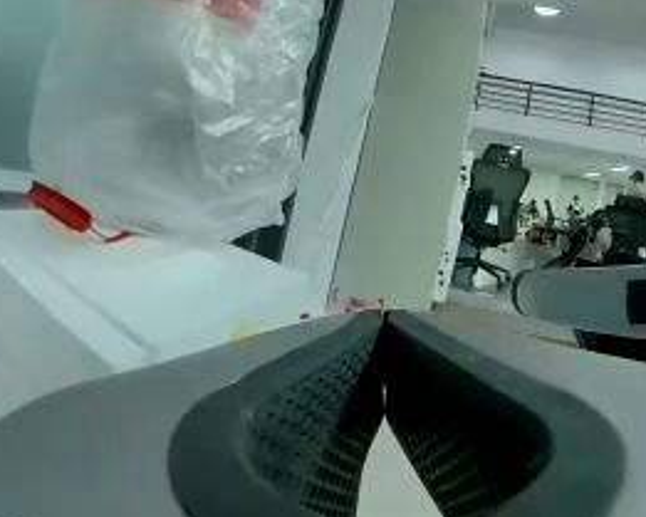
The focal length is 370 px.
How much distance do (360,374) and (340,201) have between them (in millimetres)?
1644

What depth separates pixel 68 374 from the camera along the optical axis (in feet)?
0.901

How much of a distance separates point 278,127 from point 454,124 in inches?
54.08

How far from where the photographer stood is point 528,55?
13.288 feet

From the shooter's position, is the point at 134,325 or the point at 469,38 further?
the point at 469,38

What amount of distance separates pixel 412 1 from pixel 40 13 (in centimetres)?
153.4

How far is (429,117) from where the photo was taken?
1.523 meters

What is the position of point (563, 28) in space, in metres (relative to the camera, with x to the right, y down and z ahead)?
(3.028, -2.734, 3.452)

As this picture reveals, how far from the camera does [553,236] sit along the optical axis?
4394 millimetres

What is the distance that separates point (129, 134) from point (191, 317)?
161mm

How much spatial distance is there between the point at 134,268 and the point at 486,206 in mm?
3348

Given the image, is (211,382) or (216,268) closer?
(211,382)

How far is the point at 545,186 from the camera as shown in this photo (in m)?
4.592

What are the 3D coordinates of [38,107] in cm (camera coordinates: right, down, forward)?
(-29.5, -12.9, 32.0)

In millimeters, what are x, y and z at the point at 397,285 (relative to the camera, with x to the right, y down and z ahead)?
(328, 129, 1705)

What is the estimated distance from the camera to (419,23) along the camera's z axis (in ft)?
4.773

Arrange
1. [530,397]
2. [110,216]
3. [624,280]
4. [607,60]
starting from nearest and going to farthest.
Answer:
1. [530,397]
2. [624,280]
3. [110,216]
4. [607,60]

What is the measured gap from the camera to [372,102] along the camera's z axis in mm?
1597

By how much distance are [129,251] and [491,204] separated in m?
3.346

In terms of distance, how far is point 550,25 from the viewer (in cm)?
349.8

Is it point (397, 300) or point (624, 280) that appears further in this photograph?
point (397, 300)

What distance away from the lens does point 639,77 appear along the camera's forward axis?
3.589m

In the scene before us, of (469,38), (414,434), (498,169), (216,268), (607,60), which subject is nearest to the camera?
(414,434)
